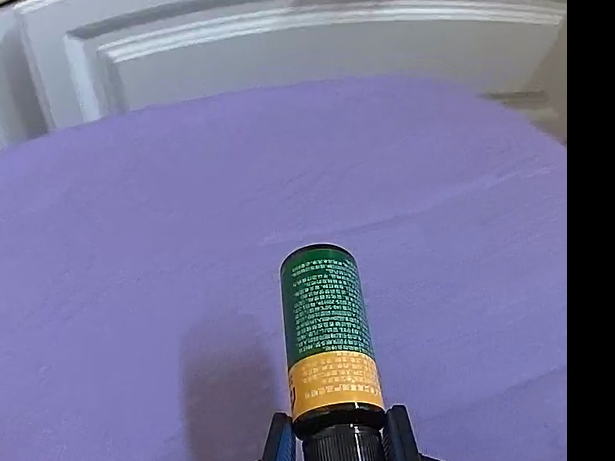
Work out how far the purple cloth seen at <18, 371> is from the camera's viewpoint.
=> About 169 millimetres
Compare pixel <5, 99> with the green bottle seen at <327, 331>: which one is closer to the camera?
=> The green bottle seen at <327, 331>
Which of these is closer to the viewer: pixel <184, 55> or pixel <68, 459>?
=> Pixel <68, 459>
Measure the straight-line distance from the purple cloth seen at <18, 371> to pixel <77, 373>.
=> About 30 millimetres
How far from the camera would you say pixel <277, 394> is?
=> About 153 millimetres
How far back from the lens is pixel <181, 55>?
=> About 497 millimetres
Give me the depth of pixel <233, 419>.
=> About 147 millimetres
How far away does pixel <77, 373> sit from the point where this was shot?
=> About 166 millimetres
